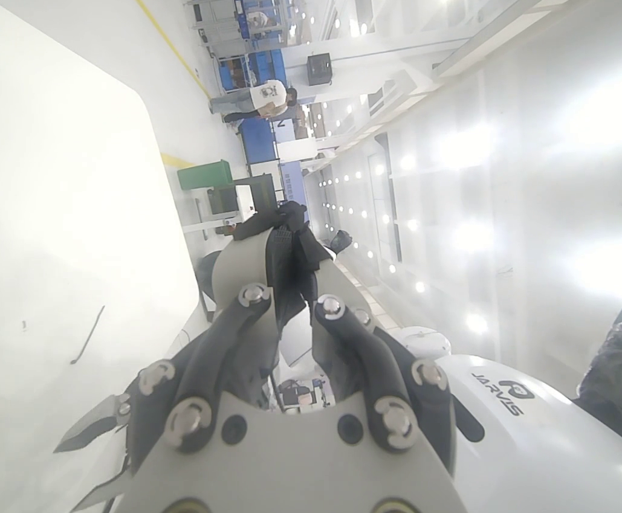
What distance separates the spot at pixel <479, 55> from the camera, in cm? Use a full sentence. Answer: Along the camera's viewing axis, the spot at pixel <479, 55> is 354.3 centimetres out.
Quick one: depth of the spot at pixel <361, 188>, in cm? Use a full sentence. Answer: The z-distance from the camera to the spot at pixel <361, 188> is 642.6 centimetres.
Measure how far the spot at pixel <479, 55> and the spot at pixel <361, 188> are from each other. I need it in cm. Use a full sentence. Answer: Taking depth into account, the spot at pixel <479, 55> and the spot at pixel <361, 188> are 324.9 centimetres apart.
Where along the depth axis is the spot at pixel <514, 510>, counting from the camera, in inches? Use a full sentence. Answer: The spot at pixel <514, 510> has a depth from the camera of 10.9 inches.
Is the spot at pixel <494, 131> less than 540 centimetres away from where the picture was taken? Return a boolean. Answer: true
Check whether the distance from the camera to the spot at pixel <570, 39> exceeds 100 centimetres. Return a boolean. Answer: true
